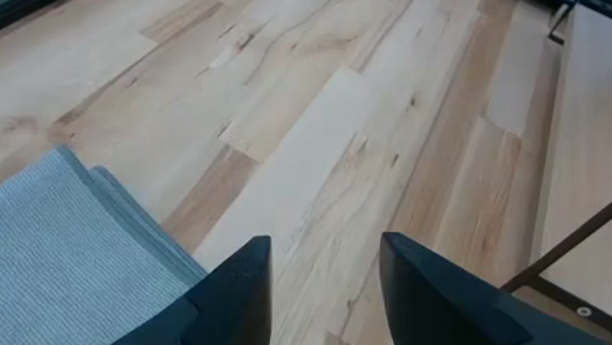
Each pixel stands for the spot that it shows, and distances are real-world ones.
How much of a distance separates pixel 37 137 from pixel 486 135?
1.184ft

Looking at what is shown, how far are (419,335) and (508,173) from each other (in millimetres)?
359

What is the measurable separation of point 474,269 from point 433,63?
0.228 meters

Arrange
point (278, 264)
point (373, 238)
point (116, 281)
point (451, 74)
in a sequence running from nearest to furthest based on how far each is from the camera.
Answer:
point (116, 281) < point (278, 264) < point (373, 238) < point (451, 74)

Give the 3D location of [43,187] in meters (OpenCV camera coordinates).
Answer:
(-0.144, 0.008, 0.252)

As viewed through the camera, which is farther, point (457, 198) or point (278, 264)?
point (457, 198)

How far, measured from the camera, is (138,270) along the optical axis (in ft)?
0.822

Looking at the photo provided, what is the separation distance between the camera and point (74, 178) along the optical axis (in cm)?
26.1

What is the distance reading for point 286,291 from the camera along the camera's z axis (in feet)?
0.938

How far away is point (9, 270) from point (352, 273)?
0.638ft

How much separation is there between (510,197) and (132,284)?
11.66 inches

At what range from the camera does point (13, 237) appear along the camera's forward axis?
23.4cm

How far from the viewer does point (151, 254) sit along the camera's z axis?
0.259 m

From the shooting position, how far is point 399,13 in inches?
20.73

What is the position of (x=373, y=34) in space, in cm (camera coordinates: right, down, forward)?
(6.8, -13.9, 48.5)

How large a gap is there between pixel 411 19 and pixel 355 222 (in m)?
0.288

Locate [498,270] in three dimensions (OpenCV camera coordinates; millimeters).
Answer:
(135, 69, 342)

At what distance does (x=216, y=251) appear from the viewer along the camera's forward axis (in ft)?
0.945

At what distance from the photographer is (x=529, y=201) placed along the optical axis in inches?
15.49

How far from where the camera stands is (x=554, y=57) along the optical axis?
0.556 meters

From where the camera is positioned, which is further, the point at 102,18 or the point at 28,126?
the point at 102,18

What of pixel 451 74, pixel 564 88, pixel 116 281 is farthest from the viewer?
pixel 451 74

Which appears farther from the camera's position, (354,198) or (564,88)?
(564,88)
